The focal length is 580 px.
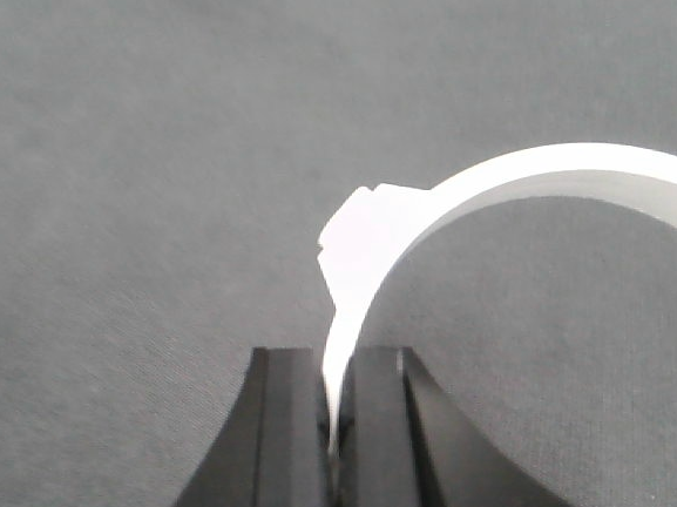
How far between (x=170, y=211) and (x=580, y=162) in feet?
1.06

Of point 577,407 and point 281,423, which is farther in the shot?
point 577,407

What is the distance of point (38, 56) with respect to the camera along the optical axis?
502 mm

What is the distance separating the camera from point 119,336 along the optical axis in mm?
344

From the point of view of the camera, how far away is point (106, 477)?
299mm

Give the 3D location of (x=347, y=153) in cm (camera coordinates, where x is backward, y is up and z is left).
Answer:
(-41.8, 7.3, -0.7)

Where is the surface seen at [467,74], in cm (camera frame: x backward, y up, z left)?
(-45.6, 14.2, -10.2)

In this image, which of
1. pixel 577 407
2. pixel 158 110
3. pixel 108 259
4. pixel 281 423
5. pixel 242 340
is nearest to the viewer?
pixel 281 423

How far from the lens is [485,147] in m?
0.41

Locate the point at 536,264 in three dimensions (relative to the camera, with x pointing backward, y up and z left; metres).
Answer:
(-0.354, -0.007, -0.120)

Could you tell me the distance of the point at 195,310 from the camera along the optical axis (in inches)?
13.84

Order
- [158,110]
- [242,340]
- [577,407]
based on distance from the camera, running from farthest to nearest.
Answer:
[158,110]
[242,340]
[577,407]

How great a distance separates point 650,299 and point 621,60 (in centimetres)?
21.6

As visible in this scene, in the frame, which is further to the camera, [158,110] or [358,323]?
[158,110]

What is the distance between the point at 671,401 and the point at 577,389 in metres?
0.04

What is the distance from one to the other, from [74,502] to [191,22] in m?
0.40

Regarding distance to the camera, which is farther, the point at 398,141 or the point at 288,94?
the point at 288,94

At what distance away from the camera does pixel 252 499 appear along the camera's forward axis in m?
0.08

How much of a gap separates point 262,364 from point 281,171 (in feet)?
1.03

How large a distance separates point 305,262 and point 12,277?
0.19m

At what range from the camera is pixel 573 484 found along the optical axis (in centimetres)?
28.5

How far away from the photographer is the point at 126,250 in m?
0.38

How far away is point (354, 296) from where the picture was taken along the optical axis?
11.4cm
